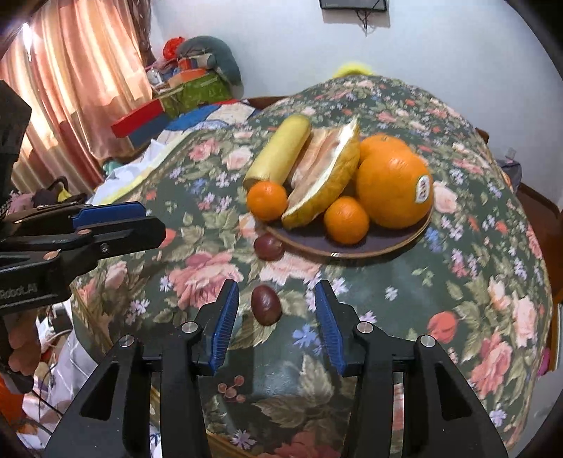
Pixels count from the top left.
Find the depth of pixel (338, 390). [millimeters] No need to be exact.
100 mm

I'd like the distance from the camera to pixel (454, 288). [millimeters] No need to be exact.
126 mm

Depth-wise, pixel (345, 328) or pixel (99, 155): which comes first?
Pixel (345, 328)

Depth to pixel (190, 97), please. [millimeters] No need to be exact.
1234 mm

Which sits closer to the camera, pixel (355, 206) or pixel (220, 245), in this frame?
Pixel (355, 206)

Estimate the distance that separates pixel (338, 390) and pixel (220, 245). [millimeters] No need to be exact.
150 mm

